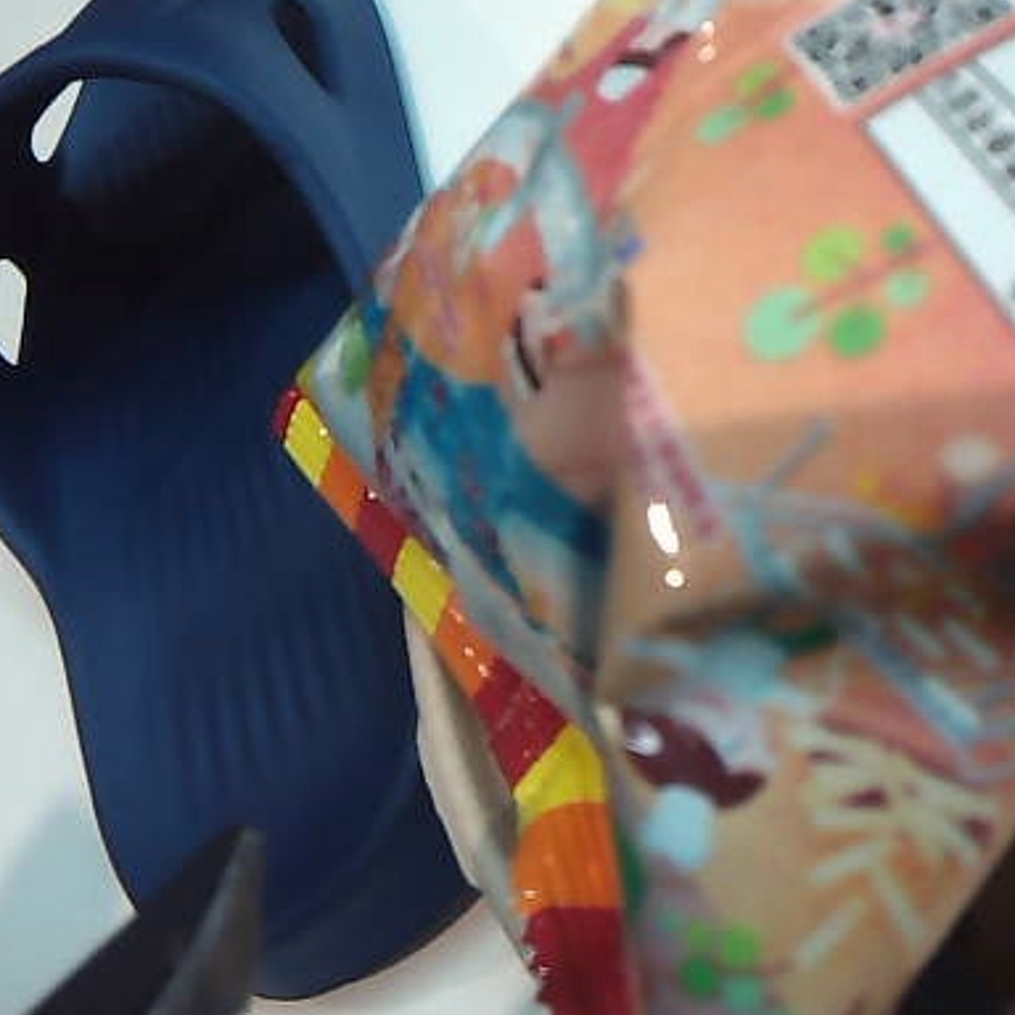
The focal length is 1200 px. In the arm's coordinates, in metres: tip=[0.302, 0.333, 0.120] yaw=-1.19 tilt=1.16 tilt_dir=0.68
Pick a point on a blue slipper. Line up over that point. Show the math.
Blue slipper: pixel (228, 183)
Spot straight below the gripper: (963, 959)
Error right in the image ≈ -0.149 m
Error up in the image ≈ 0.166 m
Image right, in the arm's axes = (cos(yaw), sin(yaw)) = (cos(-1.19), sin(-1.19)) = (0.372, -0.928)
Image up, in the arm's axes = (-sin(yaw), cos(yaw)) = (0.928, 0.372)
Move = error right × image right + error up × image up = -0.149 × (0.372, -0.928) + 0.166 × (0.928, 0.372) = (0.099, 0.200) m
Target = tip + move = (0.302, 0.333) + (0.099, 0.200) = (0.401, 0.533) m
Length of the move = √(0.099² + 0.200²) = 0.223 m
Lined up before moving (within 0.02 m)? 0.223 ≥ 0.02, so no
